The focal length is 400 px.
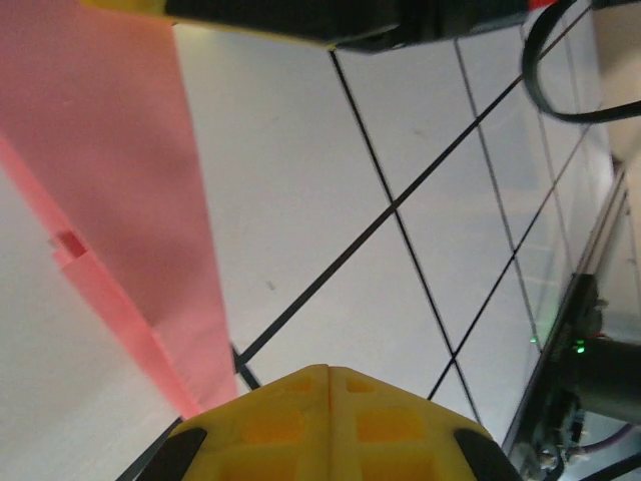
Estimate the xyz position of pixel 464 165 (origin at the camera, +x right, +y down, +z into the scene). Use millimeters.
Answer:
(85, -45, 230)

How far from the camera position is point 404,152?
0.625ft

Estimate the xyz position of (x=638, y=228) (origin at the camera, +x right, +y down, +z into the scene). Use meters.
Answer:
(0.446, -0.019, 0.547)

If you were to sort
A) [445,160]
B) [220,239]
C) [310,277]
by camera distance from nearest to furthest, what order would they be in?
1. [220,239]
2. [310,277]
3. [445,160]

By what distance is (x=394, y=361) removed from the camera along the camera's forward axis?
0.618ft

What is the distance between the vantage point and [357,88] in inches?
6.61

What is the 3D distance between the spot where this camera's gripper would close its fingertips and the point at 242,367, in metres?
0.048

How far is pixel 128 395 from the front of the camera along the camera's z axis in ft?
0.355

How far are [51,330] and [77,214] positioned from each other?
0.095 feet

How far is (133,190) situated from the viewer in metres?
0.108

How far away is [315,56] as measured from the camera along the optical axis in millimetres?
152

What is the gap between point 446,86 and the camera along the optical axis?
21.6 cm

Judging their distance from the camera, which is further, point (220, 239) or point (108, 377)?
point (220, 239)

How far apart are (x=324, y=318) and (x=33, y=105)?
0.371 ft

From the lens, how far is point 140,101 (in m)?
0.109

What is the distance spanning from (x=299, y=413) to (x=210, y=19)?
0.077 m

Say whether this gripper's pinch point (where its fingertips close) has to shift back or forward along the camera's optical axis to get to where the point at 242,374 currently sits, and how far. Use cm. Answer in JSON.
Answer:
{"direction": "forward", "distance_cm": 3.9}

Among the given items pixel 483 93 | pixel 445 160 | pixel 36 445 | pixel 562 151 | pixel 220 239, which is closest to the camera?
pixel 36 445

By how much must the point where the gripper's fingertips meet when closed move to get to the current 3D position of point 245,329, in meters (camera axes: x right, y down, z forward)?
(-0.026, -0.005, 0.039)

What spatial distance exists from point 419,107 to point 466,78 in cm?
5.6

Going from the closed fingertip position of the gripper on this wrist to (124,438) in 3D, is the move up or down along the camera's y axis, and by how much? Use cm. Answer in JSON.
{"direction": "down", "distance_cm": 1.9}

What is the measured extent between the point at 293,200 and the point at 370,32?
72 millimetres

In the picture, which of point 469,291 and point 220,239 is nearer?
point 220,239

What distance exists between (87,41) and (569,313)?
0.398m

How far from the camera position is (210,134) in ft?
0.404

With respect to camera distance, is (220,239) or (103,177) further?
(220,239)

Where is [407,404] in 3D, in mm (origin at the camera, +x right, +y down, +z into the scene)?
(16, 30, 72)
